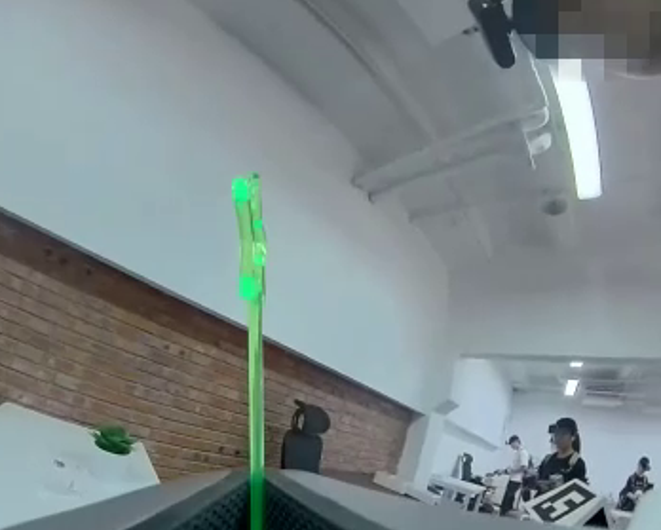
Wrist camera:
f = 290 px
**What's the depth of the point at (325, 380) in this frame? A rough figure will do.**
It's 189cm away.

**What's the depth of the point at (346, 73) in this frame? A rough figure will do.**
It's 191cm away.

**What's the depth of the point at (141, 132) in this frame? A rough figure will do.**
It's 111cm away.

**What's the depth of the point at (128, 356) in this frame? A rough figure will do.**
It's 99cm away.

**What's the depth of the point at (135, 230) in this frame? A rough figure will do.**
It's 102cm away.

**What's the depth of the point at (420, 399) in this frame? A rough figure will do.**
It's 262cm away.

